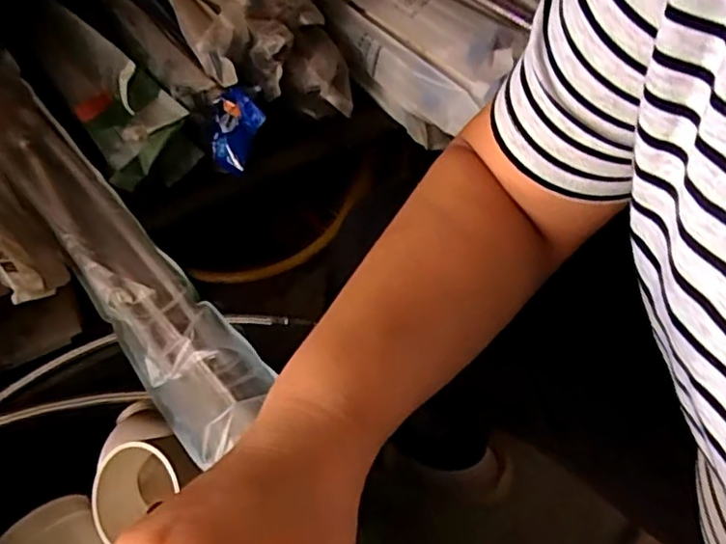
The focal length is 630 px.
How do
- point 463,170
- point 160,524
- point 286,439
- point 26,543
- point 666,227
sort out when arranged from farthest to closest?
point 26,543, point 463,170, point 666,227, point 286,439, point 160,524

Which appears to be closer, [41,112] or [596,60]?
[596,60]

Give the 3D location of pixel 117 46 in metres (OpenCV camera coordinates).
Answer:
(-0.224, -0.206, 0.573)

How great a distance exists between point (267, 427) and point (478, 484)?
1.856 ft

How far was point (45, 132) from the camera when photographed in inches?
21.09

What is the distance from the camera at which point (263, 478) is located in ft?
0.671

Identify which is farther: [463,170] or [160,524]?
[463,170]

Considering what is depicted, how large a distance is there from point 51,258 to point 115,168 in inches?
3.59

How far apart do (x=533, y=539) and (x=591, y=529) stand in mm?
68

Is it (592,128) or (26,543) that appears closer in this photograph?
(592,128)

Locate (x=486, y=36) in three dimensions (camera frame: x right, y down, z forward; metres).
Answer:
(0.101, -0.194, 0.517)

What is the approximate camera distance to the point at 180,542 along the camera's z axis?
181 mm

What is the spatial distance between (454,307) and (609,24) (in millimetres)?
132

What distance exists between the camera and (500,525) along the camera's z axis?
731 millimetres

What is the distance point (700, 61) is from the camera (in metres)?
0.225

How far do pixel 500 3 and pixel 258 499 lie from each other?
491mm

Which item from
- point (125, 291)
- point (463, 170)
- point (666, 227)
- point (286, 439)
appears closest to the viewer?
point (286, 439)

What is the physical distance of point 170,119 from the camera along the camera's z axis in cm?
51.1

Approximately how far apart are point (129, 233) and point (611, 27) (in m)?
0.382

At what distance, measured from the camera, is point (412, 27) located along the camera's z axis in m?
0.555

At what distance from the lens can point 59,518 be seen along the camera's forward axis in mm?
606

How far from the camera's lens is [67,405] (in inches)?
23.54

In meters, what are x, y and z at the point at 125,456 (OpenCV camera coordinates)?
(-0.213, 0.166, 0.565)
